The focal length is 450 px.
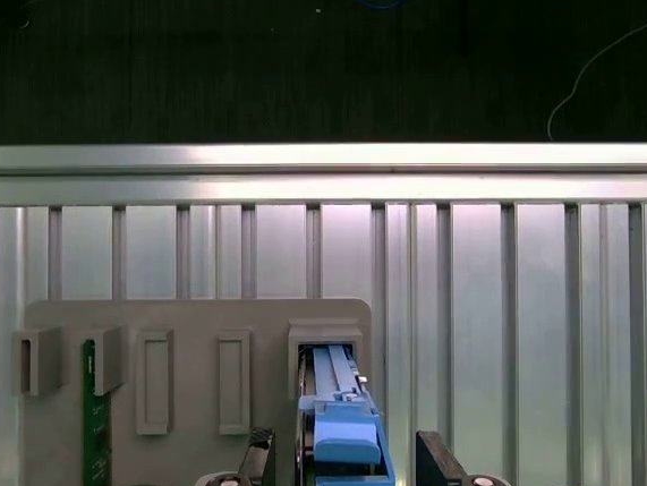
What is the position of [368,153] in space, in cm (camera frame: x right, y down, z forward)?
(2.7, -5.4, 27.3)

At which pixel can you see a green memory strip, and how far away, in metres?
(96, 448), 0.244 metres

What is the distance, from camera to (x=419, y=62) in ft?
3.605

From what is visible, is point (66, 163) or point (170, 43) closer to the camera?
point (66, 163)

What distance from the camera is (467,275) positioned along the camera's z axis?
27.5 centimetres

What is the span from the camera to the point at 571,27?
1114 millimetres

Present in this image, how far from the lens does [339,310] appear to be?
264mm

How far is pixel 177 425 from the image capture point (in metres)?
0.257

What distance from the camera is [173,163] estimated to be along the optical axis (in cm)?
26.9

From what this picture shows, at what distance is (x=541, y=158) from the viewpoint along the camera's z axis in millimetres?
275

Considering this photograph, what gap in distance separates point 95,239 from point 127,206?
28 mm

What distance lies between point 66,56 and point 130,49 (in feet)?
0.522

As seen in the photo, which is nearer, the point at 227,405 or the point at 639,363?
the point at 227,405

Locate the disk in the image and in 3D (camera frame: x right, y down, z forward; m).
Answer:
[345,431], at (0.006, 0.051, 0.119)

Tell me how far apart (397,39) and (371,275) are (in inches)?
38.77

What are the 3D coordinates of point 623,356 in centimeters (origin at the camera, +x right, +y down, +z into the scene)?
(18.6, 7.0, 27.6)

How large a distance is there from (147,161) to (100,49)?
1.017 m

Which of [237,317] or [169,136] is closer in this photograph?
[237,317]

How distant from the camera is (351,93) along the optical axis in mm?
1094
